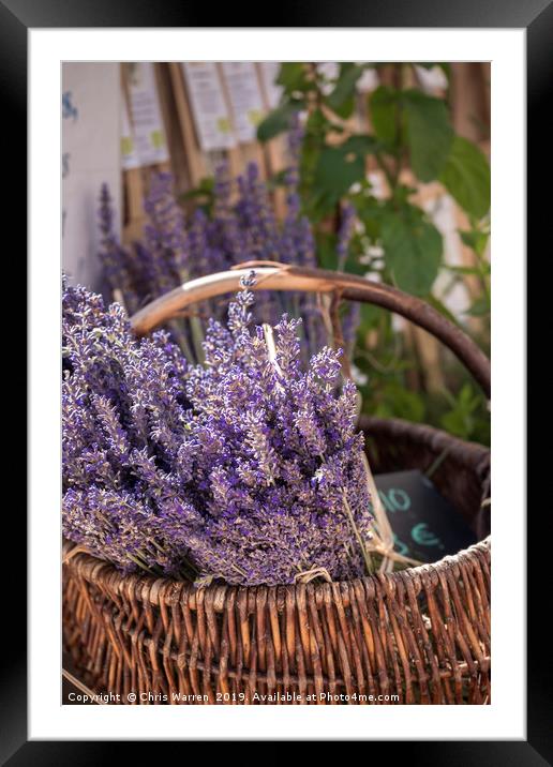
Q1. How broad is the dried lavender bundle at pixel <210, 450>?
A1. 29.6 cm

Q2. How broad is the wicker basket at pixel <301, 617>?
A2. 41.3 cm

Q3. Between the basket handle at pixel <317, 284> and the dried lavender bundle at pixel <210, 450>, which is at greater depth?
A3. the basket handle

Q4. how far is it the wicker basket at pixel <301, 617> to the basket handle at pixel <317, 284>
A4. 34.4 cm

